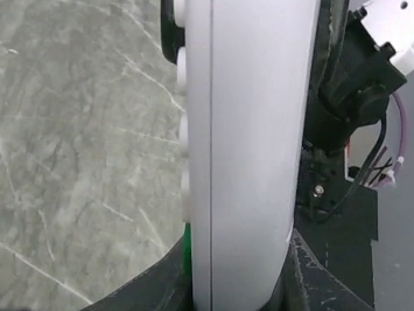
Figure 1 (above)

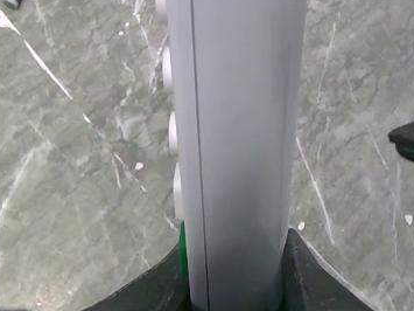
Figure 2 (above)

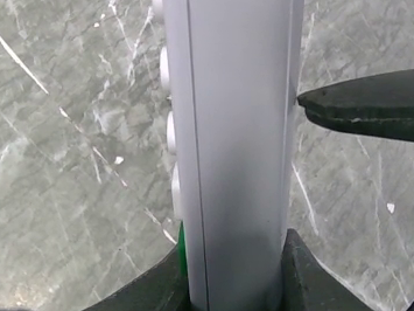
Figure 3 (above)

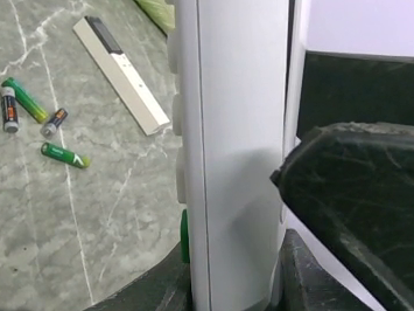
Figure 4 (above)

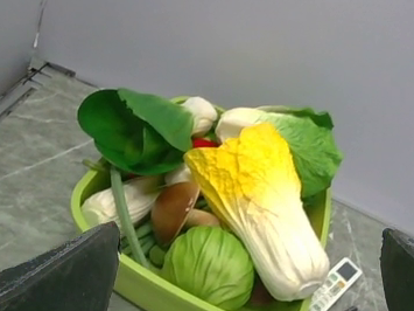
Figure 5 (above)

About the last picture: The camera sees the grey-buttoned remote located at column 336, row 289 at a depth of 23.7 in.
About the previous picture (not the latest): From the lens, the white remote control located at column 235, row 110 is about 2.9 in away.
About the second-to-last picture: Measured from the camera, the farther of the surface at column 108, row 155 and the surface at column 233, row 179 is the surface at column 108, row 155.
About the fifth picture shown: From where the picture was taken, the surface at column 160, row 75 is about 30.3 in away.
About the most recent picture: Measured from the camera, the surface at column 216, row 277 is 17.8 in away.
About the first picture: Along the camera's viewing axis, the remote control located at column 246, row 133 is 2.8 in out.
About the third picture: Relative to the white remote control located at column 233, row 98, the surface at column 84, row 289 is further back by 10.5 in.
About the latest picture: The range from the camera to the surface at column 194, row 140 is 24.9 in.
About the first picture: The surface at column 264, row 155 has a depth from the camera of 3.0 in.
